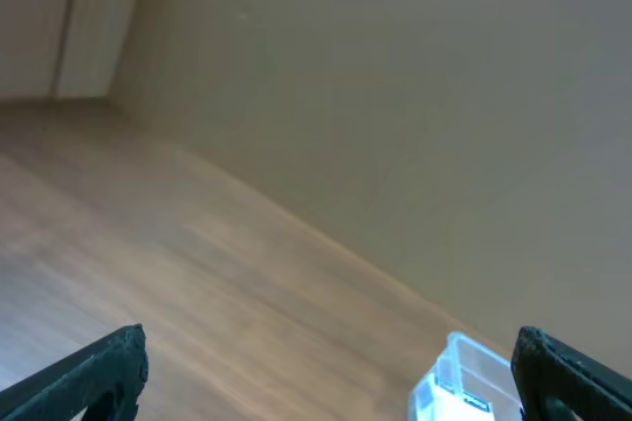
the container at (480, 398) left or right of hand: right
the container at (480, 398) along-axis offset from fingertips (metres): 0.219
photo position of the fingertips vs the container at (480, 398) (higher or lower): higher
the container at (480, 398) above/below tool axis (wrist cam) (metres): down 0.304
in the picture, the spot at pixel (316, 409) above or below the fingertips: below
